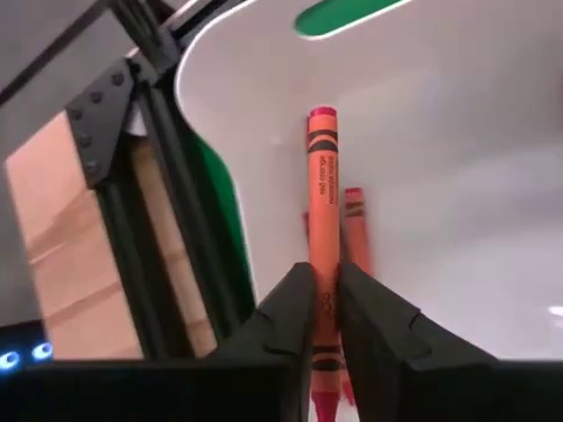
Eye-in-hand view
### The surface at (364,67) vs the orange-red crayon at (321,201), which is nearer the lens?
The orange-red crayon at (321,201).

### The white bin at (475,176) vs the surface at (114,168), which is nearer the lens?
The white bin at (475,176).

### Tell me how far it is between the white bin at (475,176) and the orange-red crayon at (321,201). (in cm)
8.8 cm.

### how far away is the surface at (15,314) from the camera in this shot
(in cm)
167.2 cm.

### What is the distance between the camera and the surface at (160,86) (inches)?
8.4 in.

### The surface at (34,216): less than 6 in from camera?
No.

